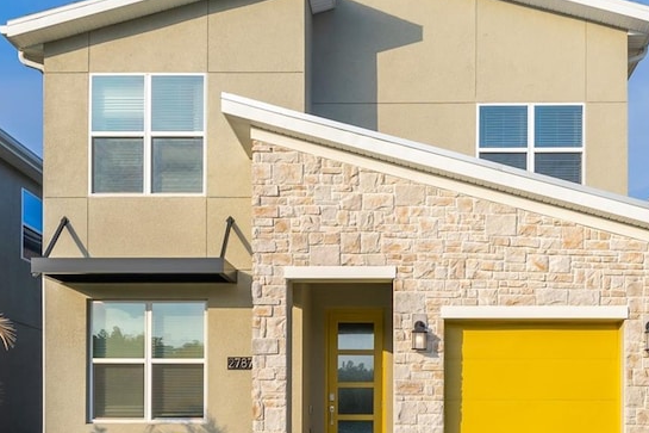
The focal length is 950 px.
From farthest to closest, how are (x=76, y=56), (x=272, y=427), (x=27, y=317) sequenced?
(x=27, y=317)
(x=76, y=56)
(x=272, y=427)

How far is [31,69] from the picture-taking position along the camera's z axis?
1508cm

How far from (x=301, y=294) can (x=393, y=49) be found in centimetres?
424

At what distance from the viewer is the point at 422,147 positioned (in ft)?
39.3

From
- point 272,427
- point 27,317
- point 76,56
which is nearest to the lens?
point 272,427

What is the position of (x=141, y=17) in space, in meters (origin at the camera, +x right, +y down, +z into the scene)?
(-2.64, -2.87, 14.14)

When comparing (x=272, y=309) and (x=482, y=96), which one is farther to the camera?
(x=482, y=96)

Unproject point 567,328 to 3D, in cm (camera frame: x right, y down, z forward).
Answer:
(316, 146, 1219)

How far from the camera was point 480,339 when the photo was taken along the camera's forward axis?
40.2 ft

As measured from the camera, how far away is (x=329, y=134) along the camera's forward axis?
476 inches

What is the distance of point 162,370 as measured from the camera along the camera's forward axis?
1375 cm

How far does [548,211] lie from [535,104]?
10.2 feet

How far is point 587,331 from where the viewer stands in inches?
479

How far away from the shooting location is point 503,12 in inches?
588

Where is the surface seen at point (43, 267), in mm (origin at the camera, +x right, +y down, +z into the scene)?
(-3722, 685, 13019)

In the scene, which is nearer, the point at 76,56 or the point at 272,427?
the point at 272,427

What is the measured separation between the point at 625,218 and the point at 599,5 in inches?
161

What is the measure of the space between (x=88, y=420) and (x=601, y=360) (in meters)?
7.16

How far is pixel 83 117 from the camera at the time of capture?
1410 cm

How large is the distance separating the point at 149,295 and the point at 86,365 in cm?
132

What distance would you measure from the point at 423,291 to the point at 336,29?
5.07 m

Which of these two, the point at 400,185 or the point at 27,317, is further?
the point at 27,317

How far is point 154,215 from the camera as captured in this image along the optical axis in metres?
13.8
